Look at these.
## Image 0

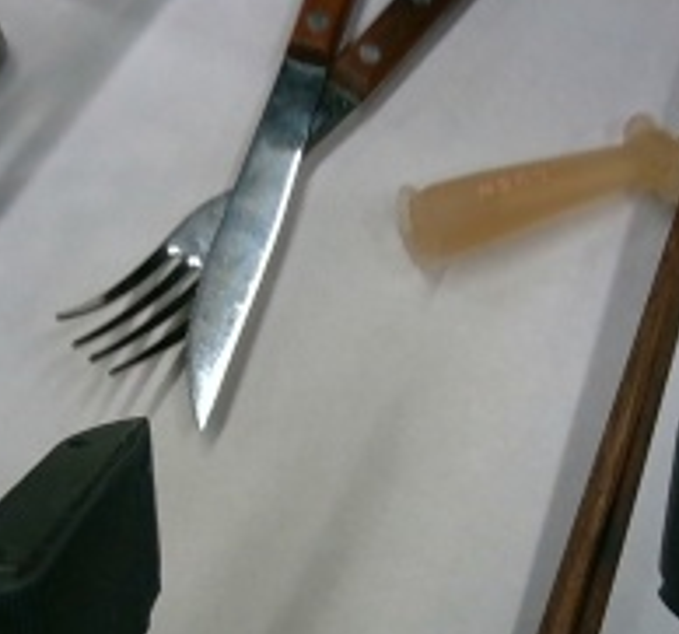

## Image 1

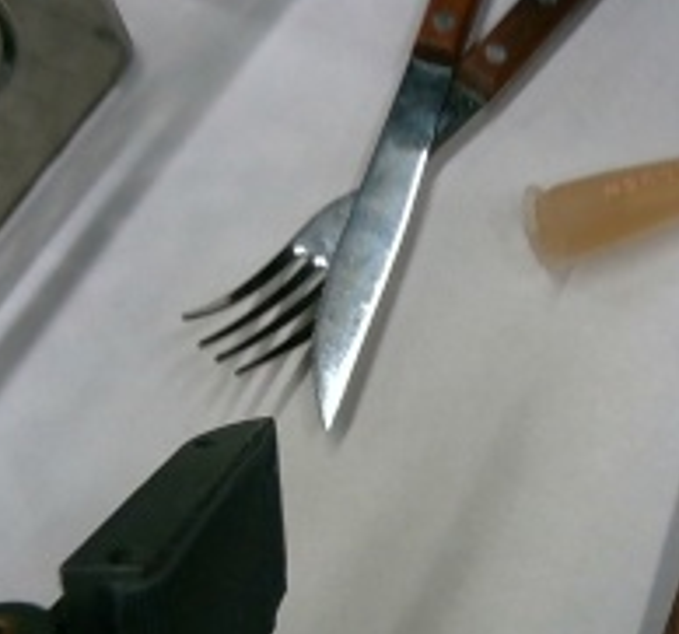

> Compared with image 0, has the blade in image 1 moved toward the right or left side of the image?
right
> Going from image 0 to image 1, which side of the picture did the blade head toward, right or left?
right
